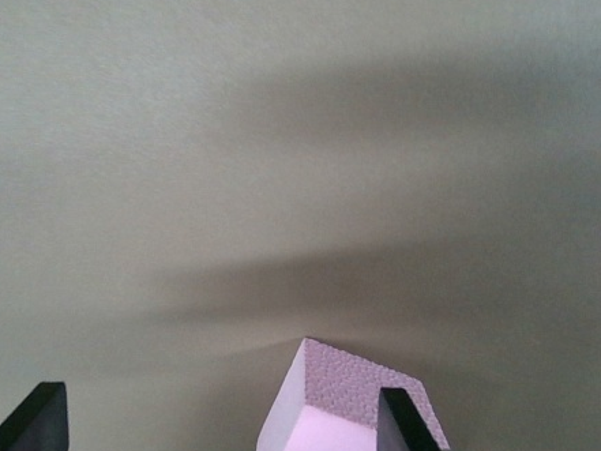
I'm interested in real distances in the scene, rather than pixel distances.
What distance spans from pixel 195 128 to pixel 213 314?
0.087 m

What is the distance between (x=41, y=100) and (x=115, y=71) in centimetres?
3.6

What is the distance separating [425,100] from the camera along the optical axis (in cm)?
22.5

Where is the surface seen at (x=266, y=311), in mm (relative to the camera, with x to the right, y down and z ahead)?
(-16, 40, 249)

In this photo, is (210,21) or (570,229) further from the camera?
(570,229)

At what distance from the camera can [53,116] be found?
0.226 meters

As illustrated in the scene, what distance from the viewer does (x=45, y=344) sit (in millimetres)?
254

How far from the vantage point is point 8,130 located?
22.7 cm

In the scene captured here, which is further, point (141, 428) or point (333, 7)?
point (141, 428)

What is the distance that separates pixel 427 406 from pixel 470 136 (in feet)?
0.385

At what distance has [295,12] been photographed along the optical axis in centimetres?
21.6

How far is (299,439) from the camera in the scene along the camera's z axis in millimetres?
200

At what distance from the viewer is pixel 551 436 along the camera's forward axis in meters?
0.265

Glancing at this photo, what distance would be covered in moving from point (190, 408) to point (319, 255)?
10.3cm

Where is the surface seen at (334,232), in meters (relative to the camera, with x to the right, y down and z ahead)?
(0.015, 0.003, 0.239)

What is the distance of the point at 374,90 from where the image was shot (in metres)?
0.224

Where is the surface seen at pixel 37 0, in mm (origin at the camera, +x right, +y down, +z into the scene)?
(-112, -96, 214)

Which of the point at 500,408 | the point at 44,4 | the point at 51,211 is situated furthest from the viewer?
the point at 500,408

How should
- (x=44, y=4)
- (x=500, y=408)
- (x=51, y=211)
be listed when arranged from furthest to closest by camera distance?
(x=500, y=408), (x=51, y=211), (x=44, y=4)

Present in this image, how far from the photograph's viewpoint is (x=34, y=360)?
0.256 metres

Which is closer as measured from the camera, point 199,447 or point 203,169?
point 203,169

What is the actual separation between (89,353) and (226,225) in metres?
0.097

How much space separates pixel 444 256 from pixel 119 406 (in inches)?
6.91
